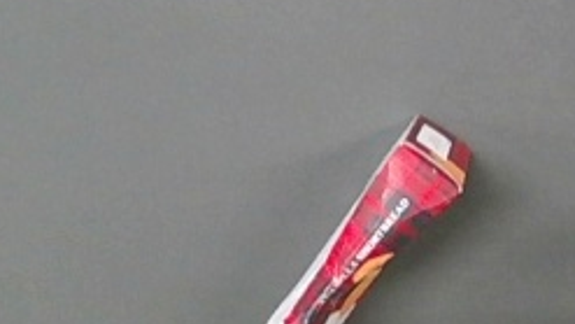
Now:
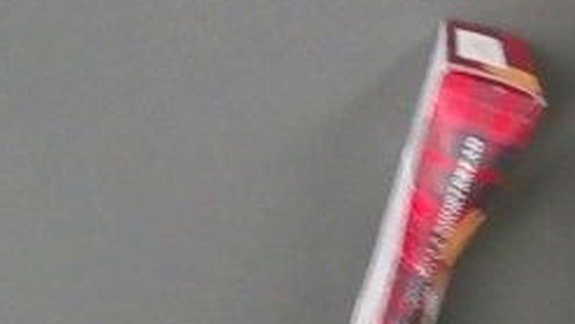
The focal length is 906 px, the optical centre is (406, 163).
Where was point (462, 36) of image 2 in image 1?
[425, 129]
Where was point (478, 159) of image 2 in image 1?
[402, 213]
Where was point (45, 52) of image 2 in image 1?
[117, 33]
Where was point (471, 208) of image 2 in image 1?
[385, 248]
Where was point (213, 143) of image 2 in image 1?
[214, 144]
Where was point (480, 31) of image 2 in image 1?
[440, 131]
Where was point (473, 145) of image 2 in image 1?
[403, 204]
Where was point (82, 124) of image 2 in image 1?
[122, 95]
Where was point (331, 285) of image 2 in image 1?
[262, 285]
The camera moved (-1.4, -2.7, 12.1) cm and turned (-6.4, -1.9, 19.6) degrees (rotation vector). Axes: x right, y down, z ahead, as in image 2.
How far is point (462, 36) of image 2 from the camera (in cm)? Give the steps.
In image 1: (425, 129)
Lens distortion: small
Corrected for the turn = (425, 129) rotated by (6.4, 1.9, -19.6) degrees = (425, 19)
Shift in x = 425 - 462 = -37 px
Pixels from centre = 425 - 406 = 19 px
Depth = (focal length * move right - pixels from centre * move ahead) / shift = (906 * (-1.4) - 19 * 12.1) / (-37) = (-1268.4 - 229.9) / (-37) = -1498.3 / (-37) = 40.5 cm
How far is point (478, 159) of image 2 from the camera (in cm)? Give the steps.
In image 1: (402, 213)
Lens distortion: small
Corrected for the turn = (402, 213) rotated by (6.4, 1.9, -19.6) degrees = (431, 107)
Shift in y = 107 - 159 = -52 px
Pixels from centre = 107 - 163 = -56 px
Depth = (focal length * move down - pixels from centre * move ahead) / shift = (906 * (-2.7) - (-56) * 12.1) / (-52) = (-2446.2 - (-677.6)) / (-52) = -1768.6 / (-52) = 34.0 cm
